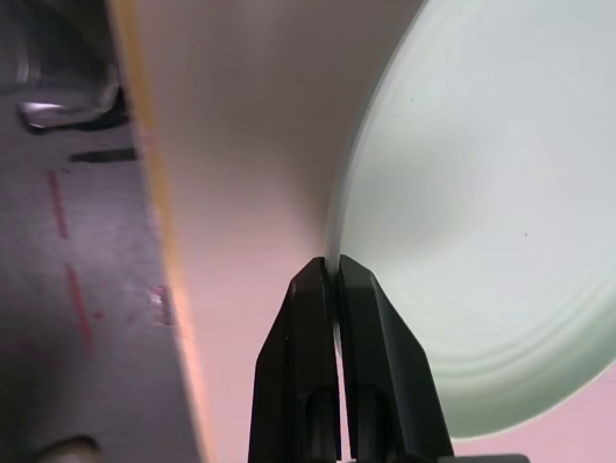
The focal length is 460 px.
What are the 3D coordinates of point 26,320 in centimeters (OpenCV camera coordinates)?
(-60.4, 19.0, 95.4)

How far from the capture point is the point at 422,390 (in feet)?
0.27

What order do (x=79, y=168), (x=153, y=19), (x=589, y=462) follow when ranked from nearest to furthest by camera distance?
(x=153, y=19)
(x=589, y=462)
(x=79, y=168)

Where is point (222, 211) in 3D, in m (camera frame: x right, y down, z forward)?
(-0.032, -0.007, 0.174)

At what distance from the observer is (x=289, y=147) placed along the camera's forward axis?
17.9cm

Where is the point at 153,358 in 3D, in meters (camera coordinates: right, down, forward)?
(-0.368, 0.302, 1.065)

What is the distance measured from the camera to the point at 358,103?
7.27 inches

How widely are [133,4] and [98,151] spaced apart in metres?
0.87

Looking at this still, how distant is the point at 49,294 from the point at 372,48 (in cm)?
99.0

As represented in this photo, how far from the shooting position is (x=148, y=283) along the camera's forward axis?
1.02 metres

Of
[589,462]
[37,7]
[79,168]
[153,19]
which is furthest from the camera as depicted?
[79,168]

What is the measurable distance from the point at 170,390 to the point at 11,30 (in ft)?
3.06

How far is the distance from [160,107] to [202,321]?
81 mm

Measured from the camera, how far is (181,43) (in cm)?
16.0

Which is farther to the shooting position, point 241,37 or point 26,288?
point 26,288

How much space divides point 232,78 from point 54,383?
1068 millimetres

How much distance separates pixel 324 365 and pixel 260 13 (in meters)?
0.13

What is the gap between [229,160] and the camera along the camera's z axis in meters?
0.17

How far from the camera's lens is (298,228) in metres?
0.18

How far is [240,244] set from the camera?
17.8 cm

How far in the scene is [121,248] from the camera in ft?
3.24
